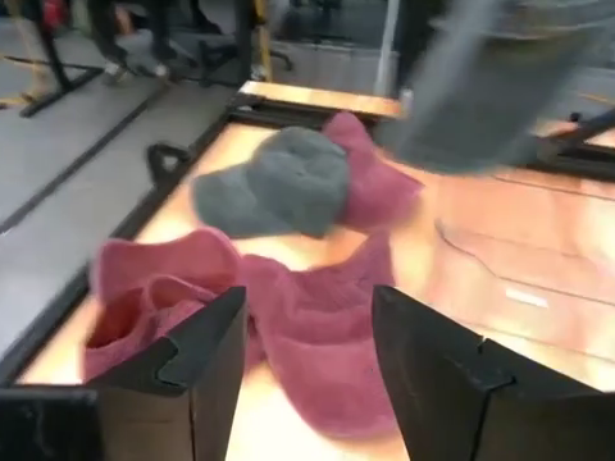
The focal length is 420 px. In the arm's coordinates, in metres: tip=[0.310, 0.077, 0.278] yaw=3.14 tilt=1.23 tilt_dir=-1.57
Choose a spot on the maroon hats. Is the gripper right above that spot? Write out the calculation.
Maroon hats: at (308, 334)
Spot straight below the gripper: below the picture
Error right in the picture ≈ 0.018 m
Error up in the picture ≈ 0.156 m
Picture right, in the arm's axes = (cos(yaw), sin(yaw)) = (cos(3.14), sin(3.14)) = (-1.000, 0.002)
Picture up, in the arm's axes = (-sin(yaw), cos(yaw)) = (-0.002, -1.000)
Move = error right × picture right + error up × picture up = 0.018 × (-1.000, 0.002) + 0.156 × (-0.002, -1.000) = (-0.018, -0.156) m
Goal = tip + move = (0.310, 0.077) + (-0.018, -0.156) = (0.292, -0.079) m
Distance to move = √((-0.018)² + (-0.156)²) = 0.157 m
Lined up (within 0.02 m)? 0.157 ≥ 0.02, so no
